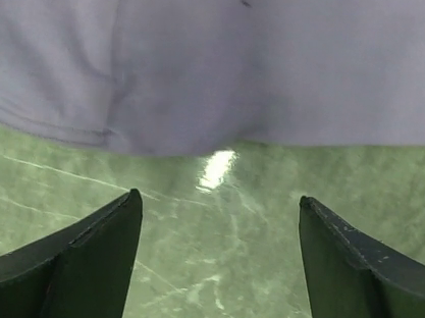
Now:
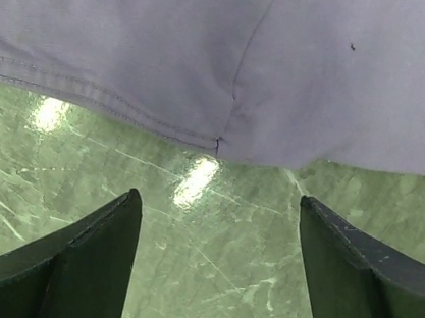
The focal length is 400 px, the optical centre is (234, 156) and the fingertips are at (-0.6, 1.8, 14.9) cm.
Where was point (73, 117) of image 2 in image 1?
out of view
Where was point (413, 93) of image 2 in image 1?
[338, 48]
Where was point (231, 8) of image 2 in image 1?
out of view
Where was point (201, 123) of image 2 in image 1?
[83, 116]
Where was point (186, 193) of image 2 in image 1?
[95, 194]
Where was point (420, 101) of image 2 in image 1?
[350, 57]
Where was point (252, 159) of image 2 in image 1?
[154, 150]
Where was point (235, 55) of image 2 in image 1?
[105, 33]
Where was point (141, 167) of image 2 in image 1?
[38, 172]
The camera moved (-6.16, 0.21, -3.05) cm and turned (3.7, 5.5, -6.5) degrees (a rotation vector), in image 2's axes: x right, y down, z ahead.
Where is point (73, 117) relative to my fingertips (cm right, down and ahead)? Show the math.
In image 1: out of view, so can't triangulate
Depth ~ 19.0 cm
Right of the camera = (x - centre x) * depth / focal length = (73 - 234) * 19.0 / 400 = -7.6 cm
Down from the camera = (y - centre y) * depth / focal length = (117 - 156) * 19.0 / 400 = -1.9 cm
From the fingertips = (right, down, depth) - fingertips = (-7.6, -1.9, 19.0) - (-0.6, 1.8, 14.9) = (-7.0, -3.7, 4.1) cm
Would closing now pinch that exact spot? no
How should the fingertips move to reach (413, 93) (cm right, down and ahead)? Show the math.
In image 1: (338, 48)
Lens distortion: small
Corrected for the turn = (338, 48) rotated by (-3.7, -5.5, 6.5) degrees = (306, 87)
Parallax in x = 306 - 413 = -107 px
Pixels from centre = 306 - 234 = 72 px
Depth = (focal length * move right - pixels from centre * move ahead) / parallax = (400 * (-6.16) - 72 * (-3.05)) / (-107) = (-2464 - (-219.6)) / (-107) = -2244.4 / (-107) = 21.0 cm
Right of the camera = (x - centre x) * depth / focal length = (413 - 234) * 21.0 / 400 = 9.4 cm
Down from the camera = (y - centre y) * depth / focal length = (93 - 156) * 21.0 / 400 = -3.3 cm
From the fingertips = (right, down, depth) - fingertips = (9.4, -3.3, 21.0) - (-0.6, 1.8, 14.9) = (10.0, -5.1, 6.1) cm
Would closing now pinch that exact spot? no
